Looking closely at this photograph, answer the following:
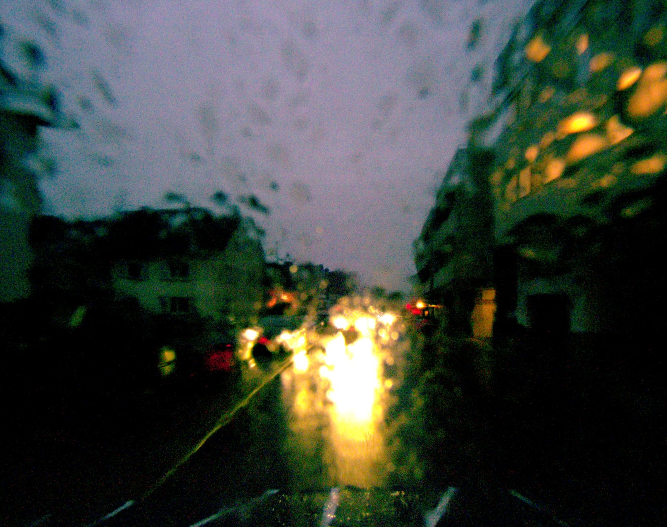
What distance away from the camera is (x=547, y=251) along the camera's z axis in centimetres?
1191

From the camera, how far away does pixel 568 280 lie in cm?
1076

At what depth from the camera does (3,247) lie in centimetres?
930

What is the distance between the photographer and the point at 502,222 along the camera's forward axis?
13547 millimetres

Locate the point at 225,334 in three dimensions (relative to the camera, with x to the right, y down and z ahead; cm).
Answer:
(-209, 137, 653)

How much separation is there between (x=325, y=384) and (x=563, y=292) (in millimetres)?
8289

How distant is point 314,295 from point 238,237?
22013 mm

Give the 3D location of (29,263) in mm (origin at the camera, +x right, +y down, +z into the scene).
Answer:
(-8705, 51, 10035)

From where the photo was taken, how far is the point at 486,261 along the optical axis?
19462 mm

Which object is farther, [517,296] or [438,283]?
[438,283]

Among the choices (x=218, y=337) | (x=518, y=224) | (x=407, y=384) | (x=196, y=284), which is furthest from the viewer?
(x=196, y=284)

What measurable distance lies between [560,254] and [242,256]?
22.7 m

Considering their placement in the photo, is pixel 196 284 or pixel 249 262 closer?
pixel 196 284

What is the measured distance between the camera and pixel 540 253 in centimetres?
1232

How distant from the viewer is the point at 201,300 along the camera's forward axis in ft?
78.7

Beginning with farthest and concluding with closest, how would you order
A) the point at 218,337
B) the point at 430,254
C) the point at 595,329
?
the point at 430,254, the point at 595,329, the point at 218,337

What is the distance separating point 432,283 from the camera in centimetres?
3143

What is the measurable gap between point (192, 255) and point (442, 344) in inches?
694

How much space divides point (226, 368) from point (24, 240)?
8.07 meters

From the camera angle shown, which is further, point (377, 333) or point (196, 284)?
point (377, 333)

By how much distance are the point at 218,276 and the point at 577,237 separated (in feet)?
68.4

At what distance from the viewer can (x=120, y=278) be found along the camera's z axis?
25230mm

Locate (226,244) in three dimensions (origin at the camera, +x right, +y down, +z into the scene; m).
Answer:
(-7.51, -1.20, 24.58)
